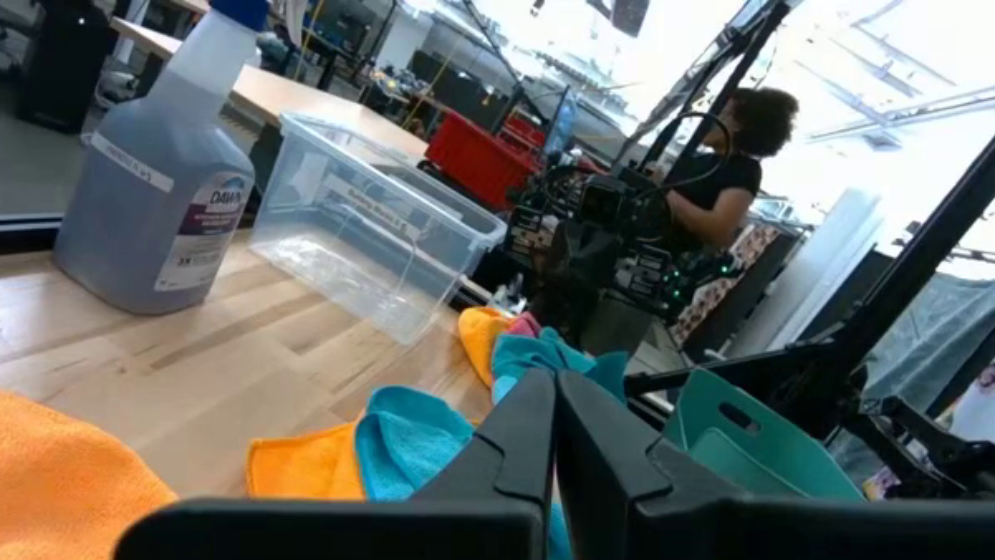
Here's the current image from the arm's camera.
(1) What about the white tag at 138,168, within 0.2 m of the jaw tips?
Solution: No.
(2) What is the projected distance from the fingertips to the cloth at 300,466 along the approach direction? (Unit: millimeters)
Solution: 188 mm.
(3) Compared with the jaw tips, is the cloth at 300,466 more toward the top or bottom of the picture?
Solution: Bottom.
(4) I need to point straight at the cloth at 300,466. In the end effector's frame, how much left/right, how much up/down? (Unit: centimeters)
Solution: 14 cm left / 16 cm down.
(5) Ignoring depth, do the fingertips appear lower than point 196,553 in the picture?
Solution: No.
